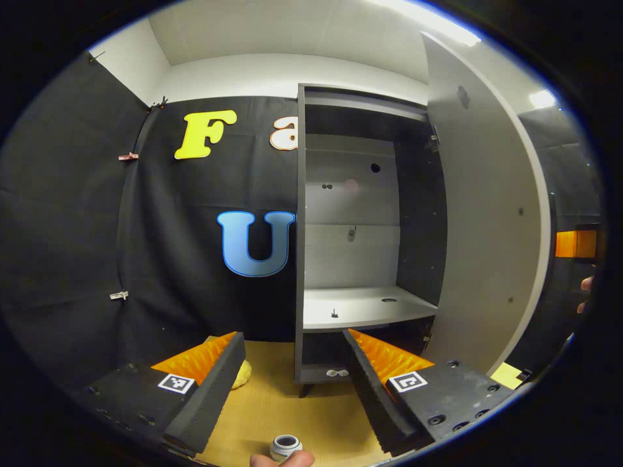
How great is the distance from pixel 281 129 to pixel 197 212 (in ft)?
1.931

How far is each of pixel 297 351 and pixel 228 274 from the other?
522mm

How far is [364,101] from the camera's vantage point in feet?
1.390

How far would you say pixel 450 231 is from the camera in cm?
42.1

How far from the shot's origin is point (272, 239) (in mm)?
835

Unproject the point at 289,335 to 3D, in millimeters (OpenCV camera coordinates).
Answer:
(-89, 535, 849)

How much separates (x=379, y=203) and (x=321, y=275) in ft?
1.163

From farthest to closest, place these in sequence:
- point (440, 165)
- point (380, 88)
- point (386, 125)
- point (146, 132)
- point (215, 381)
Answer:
point (380, 88) → point (146, 132) → point (386, 125) → point (440, 165) → point (215, 381)

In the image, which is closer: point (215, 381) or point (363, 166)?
point (215, 381)

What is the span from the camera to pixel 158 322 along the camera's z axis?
71.7 cm

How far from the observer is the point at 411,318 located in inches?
16.94

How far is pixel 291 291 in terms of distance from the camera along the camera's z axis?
84.7 centimetres

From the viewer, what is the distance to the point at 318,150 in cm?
69.0

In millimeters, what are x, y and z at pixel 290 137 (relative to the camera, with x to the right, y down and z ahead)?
(-89, -512, 881)

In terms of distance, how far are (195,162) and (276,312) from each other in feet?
2.774

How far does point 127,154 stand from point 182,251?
2.055 feet

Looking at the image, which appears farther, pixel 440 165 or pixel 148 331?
pixel 148 331

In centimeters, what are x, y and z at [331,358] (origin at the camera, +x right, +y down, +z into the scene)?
(7.3, 44.0, 53.9)

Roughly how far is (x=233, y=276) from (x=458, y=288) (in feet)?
2.604

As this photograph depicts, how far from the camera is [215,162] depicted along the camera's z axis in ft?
2.602

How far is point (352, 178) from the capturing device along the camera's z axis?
703 millimetres

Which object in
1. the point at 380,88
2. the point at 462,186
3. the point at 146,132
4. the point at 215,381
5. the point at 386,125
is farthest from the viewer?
the point at 380,88

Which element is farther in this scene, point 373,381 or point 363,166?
point 363,166
